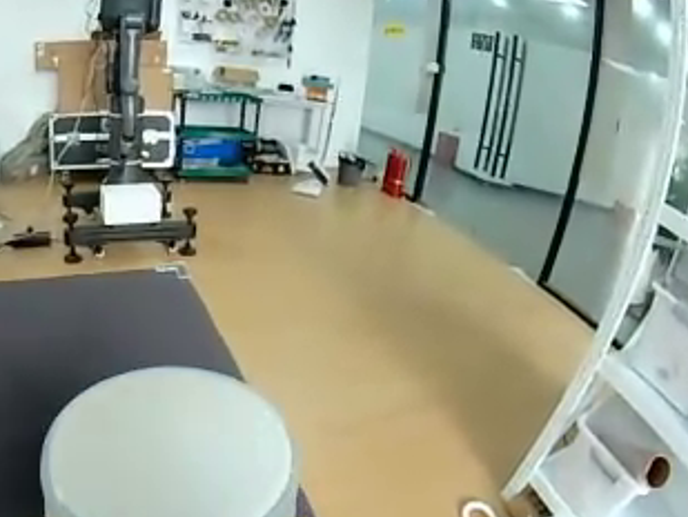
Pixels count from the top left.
checking depth order, the surface at 54,21 or the surface at 361,38 nearer the camera? Use a full sentence. The nearer to the camera, of the surface at 54,21 and the surface at 361,38, is the surface at 54,21.
nearer the camera? the surface at 323,52 or the surface at 435,290
Use a full sentence. Of the surface at 435,290 and the surface at 323,52, the one nearer the lens is the surface at 435,290.
Give me the range from the camera to the surface at 32,7. Answer in meters. Use a full sentence. The image puts the surface at 32,7 at a depth of 2.86 m.
